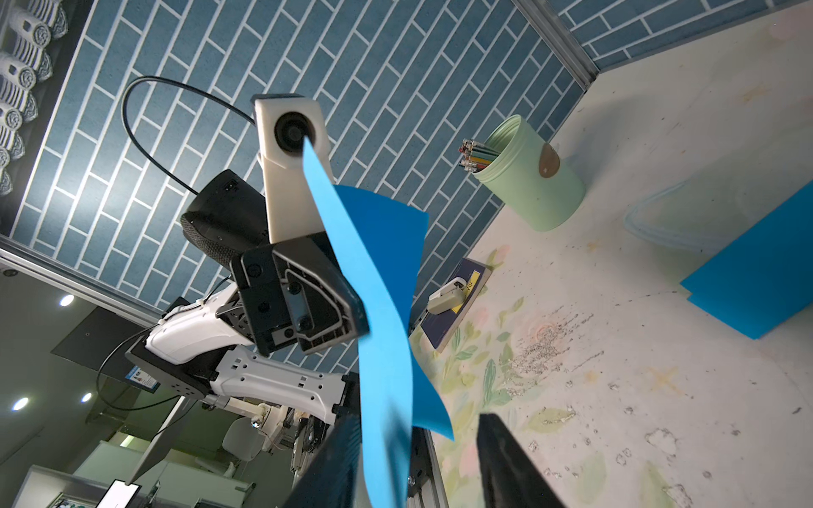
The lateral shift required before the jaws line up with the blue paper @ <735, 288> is 27.3 cm right.
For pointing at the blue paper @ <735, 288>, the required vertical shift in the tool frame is down.
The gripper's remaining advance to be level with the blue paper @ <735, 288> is 14.6 cm.
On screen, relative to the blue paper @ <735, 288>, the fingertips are lower.
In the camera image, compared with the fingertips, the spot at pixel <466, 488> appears lower.
